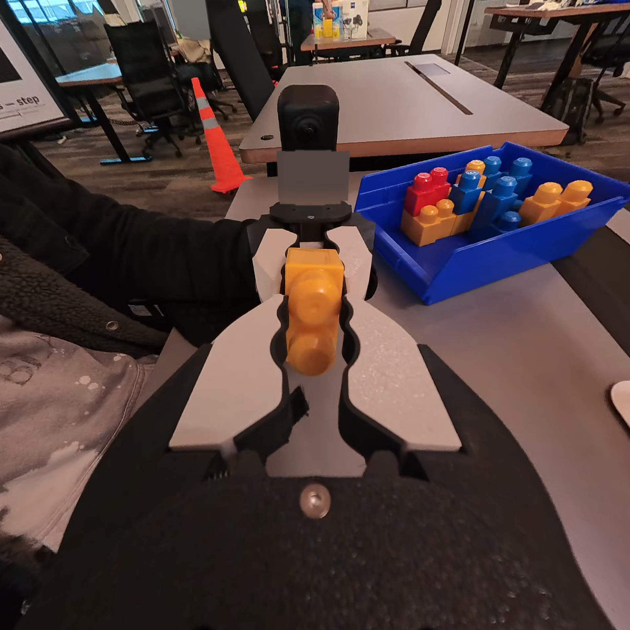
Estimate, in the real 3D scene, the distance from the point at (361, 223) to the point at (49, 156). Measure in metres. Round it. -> About 4.88 metres.
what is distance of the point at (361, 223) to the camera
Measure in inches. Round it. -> About 9 inches.
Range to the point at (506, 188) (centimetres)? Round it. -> About 38 centimetres.
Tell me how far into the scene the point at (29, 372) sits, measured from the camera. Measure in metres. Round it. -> About 0.26 metres.
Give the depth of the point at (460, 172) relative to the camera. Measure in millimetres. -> About 462 millimetres.
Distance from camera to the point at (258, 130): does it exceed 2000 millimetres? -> No.
